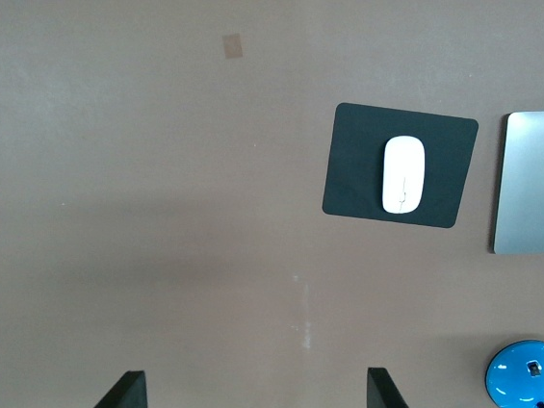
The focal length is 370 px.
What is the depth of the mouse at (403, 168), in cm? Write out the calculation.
Real span ≈ 11.1 cm
Opposite edges: (403, 136), (403, 213)
Span in pixels = 213 − 136 = 77 px
Distance = focal length × real span / span in pixels = 370 × 11.1 / 77 = 53.3 cm
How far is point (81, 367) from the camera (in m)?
0.65
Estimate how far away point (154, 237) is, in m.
0.59
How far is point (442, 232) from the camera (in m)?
0.58
